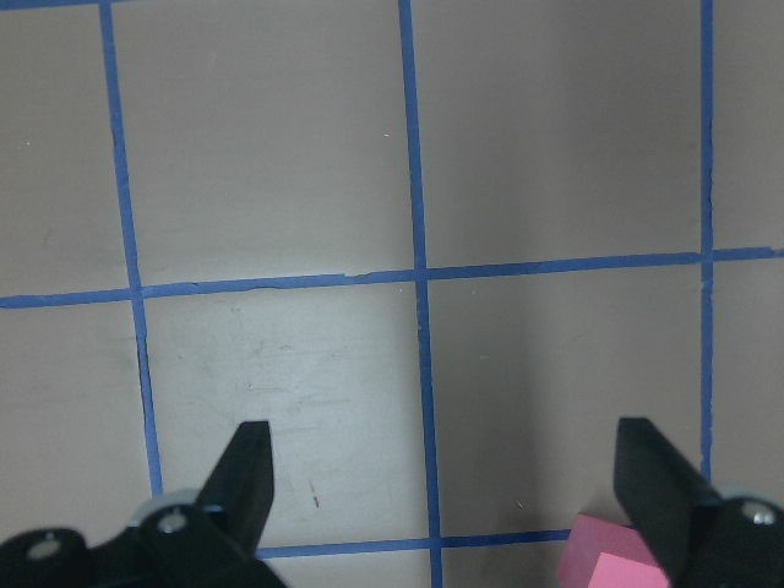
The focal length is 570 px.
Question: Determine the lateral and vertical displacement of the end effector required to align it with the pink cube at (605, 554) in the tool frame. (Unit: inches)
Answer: It's 5.5 in right and 8.5 in down in the gripper's frame.

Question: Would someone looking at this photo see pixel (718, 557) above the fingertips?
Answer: No.

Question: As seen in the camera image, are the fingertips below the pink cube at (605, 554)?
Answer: No.

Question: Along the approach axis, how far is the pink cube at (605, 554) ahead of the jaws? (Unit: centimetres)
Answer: Close to 24.4 cm.

